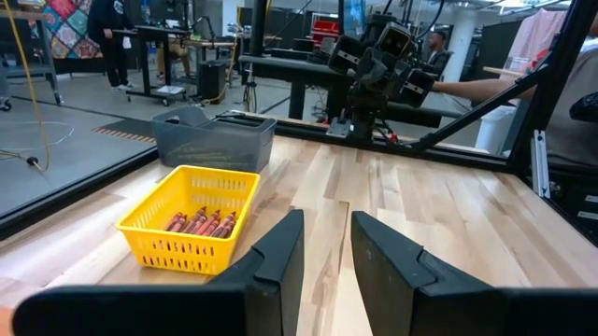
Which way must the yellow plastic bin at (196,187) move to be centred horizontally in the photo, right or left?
right
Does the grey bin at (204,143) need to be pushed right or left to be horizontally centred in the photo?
right
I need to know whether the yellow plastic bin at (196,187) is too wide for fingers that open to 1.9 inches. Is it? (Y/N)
Y
